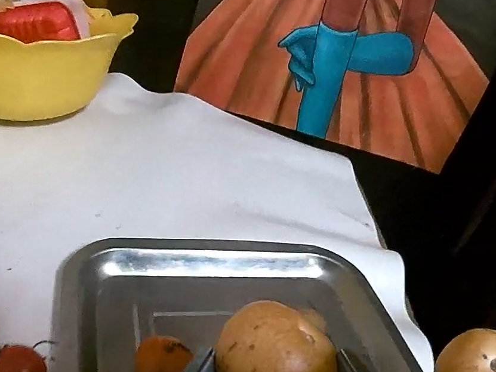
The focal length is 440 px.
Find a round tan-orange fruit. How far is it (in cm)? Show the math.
Location: (276, 365)
Edge pixels: (216, 365), (335, 359)
Apparent size = sqrt((335 - 216)^2 + (365 - 359)^2) = 119 px
Physical size ≈ 3.9 cm
Depth = focal length * physical size / apparent size = 440 * 3.9 / 119 = 14.4 cm
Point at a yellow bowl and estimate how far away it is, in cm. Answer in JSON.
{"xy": [11, 79], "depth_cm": 31.1}
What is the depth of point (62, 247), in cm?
27.0
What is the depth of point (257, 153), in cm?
47.8
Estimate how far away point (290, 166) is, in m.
0.477
